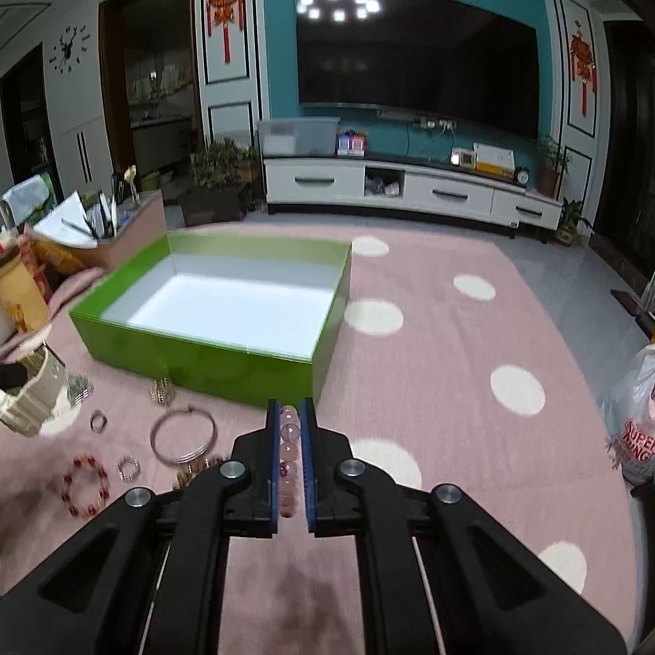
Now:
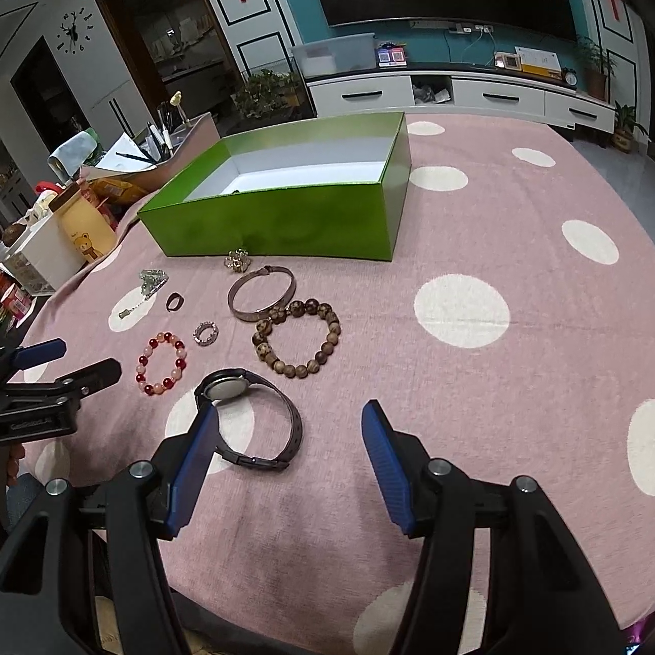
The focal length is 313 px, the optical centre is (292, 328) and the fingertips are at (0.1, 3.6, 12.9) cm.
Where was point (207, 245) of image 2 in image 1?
[133, 362]
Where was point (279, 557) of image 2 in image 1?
out of view
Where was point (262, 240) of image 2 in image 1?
[187, 375]
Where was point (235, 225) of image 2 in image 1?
[161, 353]
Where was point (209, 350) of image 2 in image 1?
[130, 486]
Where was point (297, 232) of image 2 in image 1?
[222, 373]
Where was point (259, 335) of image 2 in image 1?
[179, 486]
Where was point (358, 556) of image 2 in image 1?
out of view
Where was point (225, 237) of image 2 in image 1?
[151, 362]
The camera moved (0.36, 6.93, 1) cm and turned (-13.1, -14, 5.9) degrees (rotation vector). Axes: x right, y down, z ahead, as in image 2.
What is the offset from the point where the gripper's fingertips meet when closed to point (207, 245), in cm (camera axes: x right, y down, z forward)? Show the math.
In image 1: (133, 362)
Lens distortion: too large to triangulate
Depth ≈ 31.9 cm
Right of the camera ≈ -9.1 cm
Down from the camera ≈ -8.9 cm
From the fingertips = (right, down, depth) - fingertips = (-9.1, -8.9, 31.9) - (0.1, 3.6, 12.9) = (-9.2, -12.5, 19.0) cm
Between the fingers? no
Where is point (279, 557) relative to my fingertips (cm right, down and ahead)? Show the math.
In image 1: out of view, so can't triangulate
Depth ≈ 13.8 cm
Right of the camera ≈ -0.7 cm
Down from the camera ≈ 12.7 cm
From the fingertips = (right, down, depth) - fingertips = (-0.7, 12.7, 13.8) - (0.1, 3.6, 12.9) = (-0.8, 9.1, 0.9) cm
Between the fingers? no
